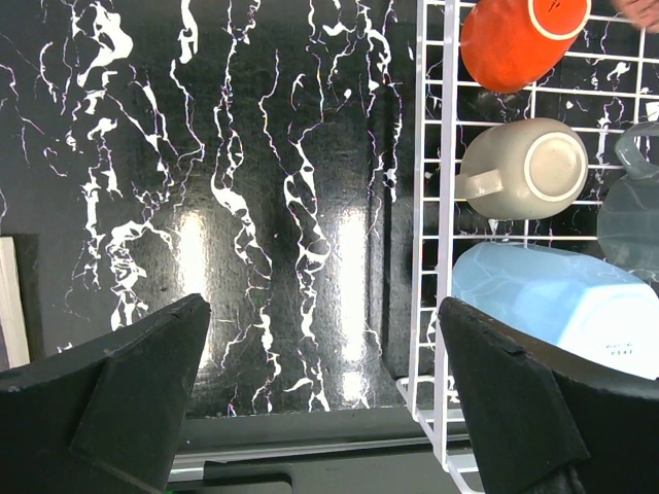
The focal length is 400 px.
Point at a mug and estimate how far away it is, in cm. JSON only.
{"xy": [525, 169], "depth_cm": 23.0}
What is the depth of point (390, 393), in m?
0.341
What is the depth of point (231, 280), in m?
0.312
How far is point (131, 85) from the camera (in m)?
0.287
